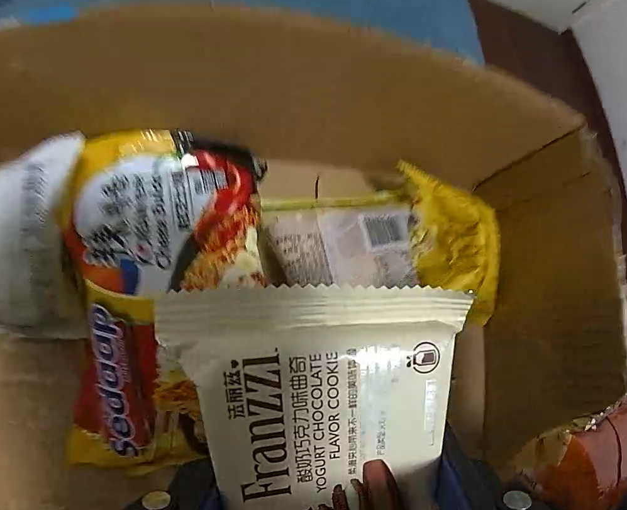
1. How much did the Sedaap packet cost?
I can't tell what it cost, as no price can be read in the photo.
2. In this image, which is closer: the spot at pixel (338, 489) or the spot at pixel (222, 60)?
The spot at pixel (338, 489)
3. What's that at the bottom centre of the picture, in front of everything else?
A packet of Franzzi cookies
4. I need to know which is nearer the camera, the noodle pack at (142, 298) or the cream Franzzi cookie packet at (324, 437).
The cream Franzzi cookie packet
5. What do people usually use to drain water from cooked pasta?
A colander or strainer
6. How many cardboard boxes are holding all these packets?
One
